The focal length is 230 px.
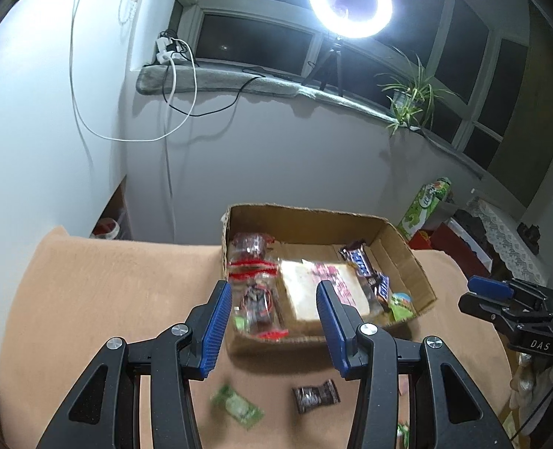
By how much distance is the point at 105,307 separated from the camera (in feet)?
0.608

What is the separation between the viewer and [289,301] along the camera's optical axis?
21.6 cm

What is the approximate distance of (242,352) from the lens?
18.8 centimetres

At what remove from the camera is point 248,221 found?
29.0cm

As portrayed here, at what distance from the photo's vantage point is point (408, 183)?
2.652 feet

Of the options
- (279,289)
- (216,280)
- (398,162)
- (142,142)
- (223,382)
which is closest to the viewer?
(223,382)

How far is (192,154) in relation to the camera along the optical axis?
0.598 metres

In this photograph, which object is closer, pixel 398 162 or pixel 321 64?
pixel 321 64

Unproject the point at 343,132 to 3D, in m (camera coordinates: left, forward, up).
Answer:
(-0.203, 0.632, 0.278)

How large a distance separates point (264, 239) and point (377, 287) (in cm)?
16.3

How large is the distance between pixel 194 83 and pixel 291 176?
1.311 feet

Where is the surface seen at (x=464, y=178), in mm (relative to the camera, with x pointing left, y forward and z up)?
(-954, 847, 236)

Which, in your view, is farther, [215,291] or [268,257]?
[268,257]

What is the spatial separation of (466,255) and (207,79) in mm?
1034

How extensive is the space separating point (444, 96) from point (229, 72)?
177.2 cm

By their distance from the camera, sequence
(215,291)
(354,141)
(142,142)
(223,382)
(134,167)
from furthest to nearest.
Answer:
(354,141)
(134,167)
(142,142)
(223,382)
(215,291)

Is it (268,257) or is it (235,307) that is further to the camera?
(268,257)

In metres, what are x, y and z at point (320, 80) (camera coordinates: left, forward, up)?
(-0.142, 0.623, 0.468)

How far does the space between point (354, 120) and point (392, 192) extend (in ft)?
1.197

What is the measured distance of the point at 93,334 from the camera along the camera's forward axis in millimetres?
157

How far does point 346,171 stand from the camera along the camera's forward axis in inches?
28.58

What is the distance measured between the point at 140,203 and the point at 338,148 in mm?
666

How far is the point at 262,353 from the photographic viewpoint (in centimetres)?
19.5
